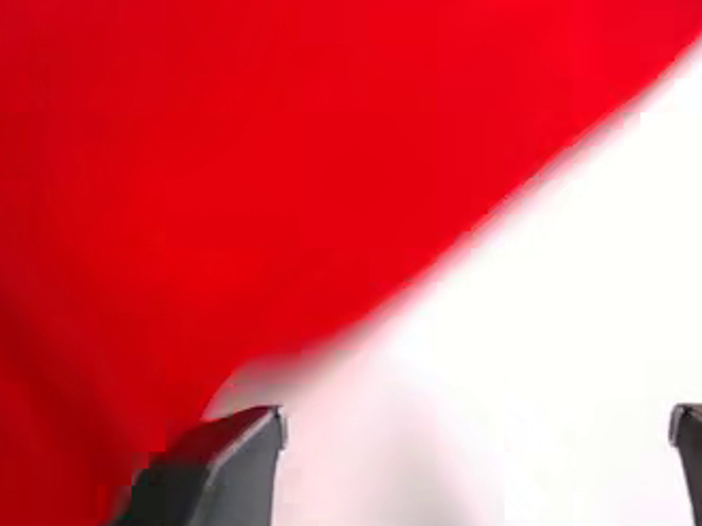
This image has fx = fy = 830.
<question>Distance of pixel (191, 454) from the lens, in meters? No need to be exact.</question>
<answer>~0.08 m</answer>
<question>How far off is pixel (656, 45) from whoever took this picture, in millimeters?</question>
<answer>~238 mm</answer>
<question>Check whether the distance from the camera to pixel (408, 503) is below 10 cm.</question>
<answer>no</answer>
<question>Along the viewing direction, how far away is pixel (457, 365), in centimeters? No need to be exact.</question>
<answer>~16 cm</answer>
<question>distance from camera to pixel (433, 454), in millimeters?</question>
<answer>~145 mm</answer>
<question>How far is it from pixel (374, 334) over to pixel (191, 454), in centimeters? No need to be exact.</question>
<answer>~8 cm</answer>
